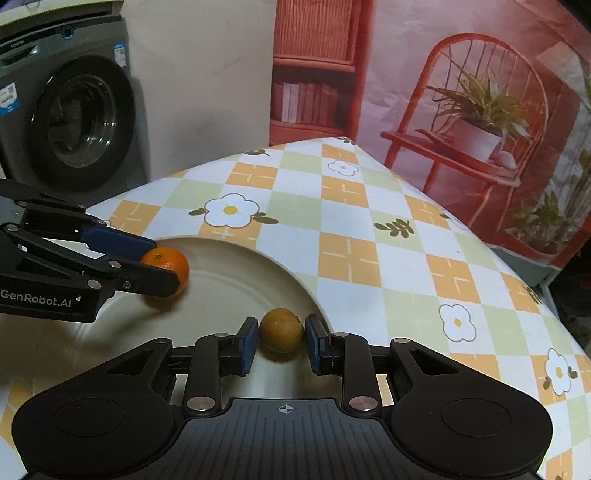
Measured from the camera, the spot at pixel x=160, y=134 is 40in away.
As the crow flies, the brown fruit at x=282, y=329 to the spot at pixel x=68, y=281 is 4in.
The estimated depth of the brown fruit at x=282, y=329 from the camera is 5in.
The scene depth at the spot at pixel x=355, y=187 is 13in.
The scene depth at the spot at pixel x=161, y=84 is 33in.
